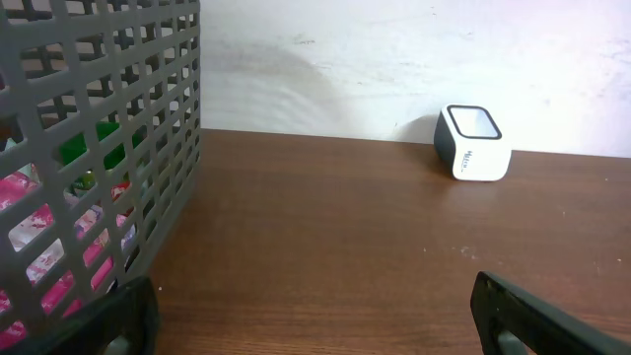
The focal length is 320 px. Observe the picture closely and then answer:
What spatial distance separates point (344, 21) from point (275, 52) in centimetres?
12.8

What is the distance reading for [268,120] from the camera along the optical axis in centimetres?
62.1

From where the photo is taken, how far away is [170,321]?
0.269 metres

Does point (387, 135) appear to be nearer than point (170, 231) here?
No

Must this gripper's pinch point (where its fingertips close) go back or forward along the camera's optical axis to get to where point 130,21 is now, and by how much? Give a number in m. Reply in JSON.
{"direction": "forward", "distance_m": 0.108}

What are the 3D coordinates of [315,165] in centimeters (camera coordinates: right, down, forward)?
(0.0, -2.2, 52.7)

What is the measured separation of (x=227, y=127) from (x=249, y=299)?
41.5cm

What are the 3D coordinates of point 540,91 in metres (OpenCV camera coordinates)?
(0.405, -0.157, 0.571)

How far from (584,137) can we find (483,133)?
0.274 m

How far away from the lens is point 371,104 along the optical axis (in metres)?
0.596

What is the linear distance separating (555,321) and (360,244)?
308 mm

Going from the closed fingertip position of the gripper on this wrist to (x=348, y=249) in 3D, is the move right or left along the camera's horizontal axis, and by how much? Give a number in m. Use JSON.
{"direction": "right", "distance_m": 0.037}

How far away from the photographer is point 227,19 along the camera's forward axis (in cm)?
52.9

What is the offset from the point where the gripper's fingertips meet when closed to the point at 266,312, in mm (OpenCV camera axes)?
(-43, 85, 188)

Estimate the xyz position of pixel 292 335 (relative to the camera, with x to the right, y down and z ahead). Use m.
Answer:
(-0.020, 0.131, 0.265)

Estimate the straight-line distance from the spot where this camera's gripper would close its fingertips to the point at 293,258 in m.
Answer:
0.253

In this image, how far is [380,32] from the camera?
20.93 inches

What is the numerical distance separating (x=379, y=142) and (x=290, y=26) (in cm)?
26.4

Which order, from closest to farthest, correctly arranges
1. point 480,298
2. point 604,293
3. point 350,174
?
point 480,298
point 604,293
point 350,174

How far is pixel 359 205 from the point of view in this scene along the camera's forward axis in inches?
17.17

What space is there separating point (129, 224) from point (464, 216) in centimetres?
39.0

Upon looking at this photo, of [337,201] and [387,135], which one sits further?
[387,135]

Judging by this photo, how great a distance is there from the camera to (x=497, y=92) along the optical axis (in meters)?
0.575

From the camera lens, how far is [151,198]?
285mm

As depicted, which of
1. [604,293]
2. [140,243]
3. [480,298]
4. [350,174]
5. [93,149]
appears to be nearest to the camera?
[480,298]

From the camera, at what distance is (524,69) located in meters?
0.553

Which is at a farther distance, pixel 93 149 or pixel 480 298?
pixel 93 149
